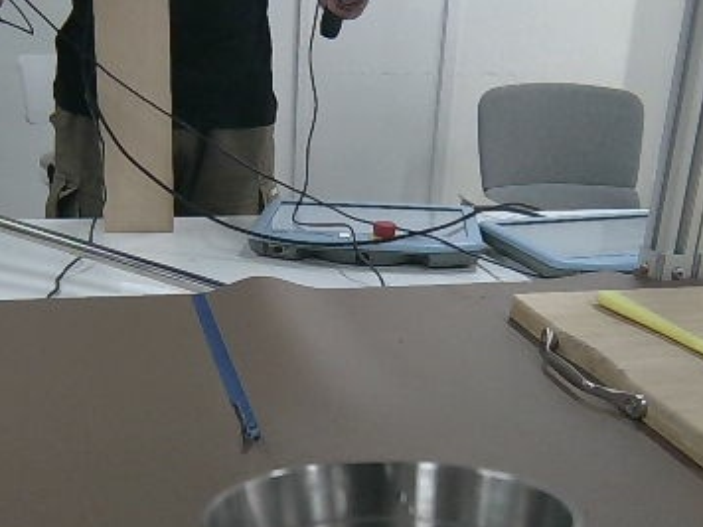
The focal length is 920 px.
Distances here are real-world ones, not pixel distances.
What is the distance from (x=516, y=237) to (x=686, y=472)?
2.554 feet

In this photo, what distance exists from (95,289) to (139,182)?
10.51 inches

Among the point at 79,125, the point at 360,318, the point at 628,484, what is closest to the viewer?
the point at 628,484

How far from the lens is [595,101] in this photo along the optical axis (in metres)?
2.365

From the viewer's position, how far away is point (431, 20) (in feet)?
8.741

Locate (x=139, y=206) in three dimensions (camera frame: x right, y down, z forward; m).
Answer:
(-0.287, -0.077, 1.244)

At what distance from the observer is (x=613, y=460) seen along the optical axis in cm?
45.6

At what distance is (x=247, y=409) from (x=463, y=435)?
11.6 cm

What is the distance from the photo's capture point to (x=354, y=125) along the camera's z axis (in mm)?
2687

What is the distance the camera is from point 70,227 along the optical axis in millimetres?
1274

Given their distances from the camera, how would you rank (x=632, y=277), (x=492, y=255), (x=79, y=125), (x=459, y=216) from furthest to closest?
(x=79, y=125), (x=459, y=216), (x=492, y=255), (x=632, y=277)

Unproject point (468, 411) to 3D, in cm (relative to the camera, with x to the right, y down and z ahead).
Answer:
(6.5, 8.2, 50.4)

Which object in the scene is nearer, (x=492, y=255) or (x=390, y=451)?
(x=390, y=451)

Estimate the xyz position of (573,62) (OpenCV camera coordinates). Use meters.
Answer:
(0.655, -0.592, 2.815)

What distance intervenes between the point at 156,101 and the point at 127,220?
0.162 metres

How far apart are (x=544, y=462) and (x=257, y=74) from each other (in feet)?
4.237

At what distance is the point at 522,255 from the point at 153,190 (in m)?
0.497

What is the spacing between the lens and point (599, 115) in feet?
7.789

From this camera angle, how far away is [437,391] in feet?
1.734

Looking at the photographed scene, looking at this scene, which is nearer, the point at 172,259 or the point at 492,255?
the point at 172,259

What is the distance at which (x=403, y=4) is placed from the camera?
2.633 m

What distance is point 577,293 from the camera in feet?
2.180

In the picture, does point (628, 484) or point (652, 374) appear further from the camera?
point (652, 374)
